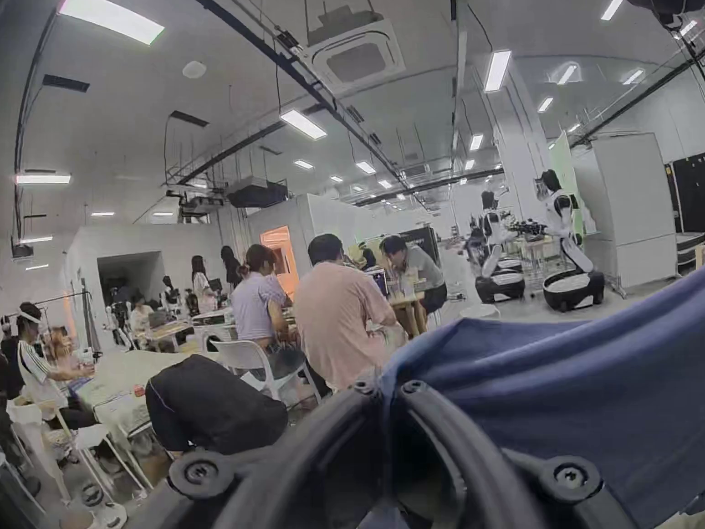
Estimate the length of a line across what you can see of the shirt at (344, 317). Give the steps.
Physical size ≈ 49.1 cm
Endpoints: (301, 343), (382, 295)
Size in the image = √((382 − 301)² + (343 − 295)²) = 94 px
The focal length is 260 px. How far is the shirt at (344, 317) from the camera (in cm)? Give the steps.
Distance from the camera = focal length × physical size / size in the image = 260 × 49.1 / 94 = 135.8 cm
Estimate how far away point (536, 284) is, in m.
3.25
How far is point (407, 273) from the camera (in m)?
2.33
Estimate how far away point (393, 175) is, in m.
7.83
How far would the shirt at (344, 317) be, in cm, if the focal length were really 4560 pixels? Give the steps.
Distance from the camera = focal length × physical size / size in the image = 4560 × 49.1 / 94 = 2381.9 cm
